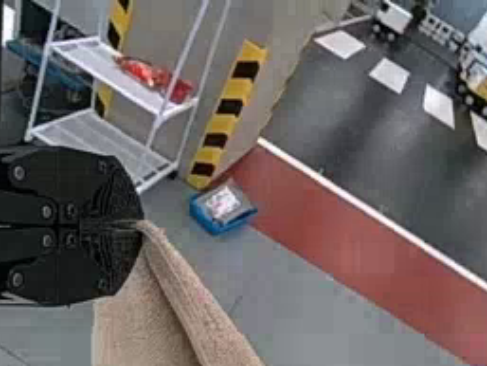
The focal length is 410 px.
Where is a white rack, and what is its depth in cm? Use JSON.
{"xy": [101, 63], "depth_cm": 172.6}
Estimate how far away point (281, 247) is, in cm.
216.6
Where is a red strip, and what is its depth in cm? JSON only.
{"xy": [419, 292], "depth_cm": 243.8}
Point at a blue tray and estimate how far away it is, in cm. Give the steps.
Pixel: (222, 222)
Endpoints: (207, 191), (237, 226)
Apparent size = sqrt((237 - 207)**2 + (226 - 191)**2) = 46 px
Actual size ~ 22.3 cm
Depth = focal length * actual size / apparent size = 410 * 22.3 / 46 = 198.8 cm
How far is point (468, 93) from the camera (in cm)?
790.1
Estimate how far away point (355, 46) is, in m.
7.107
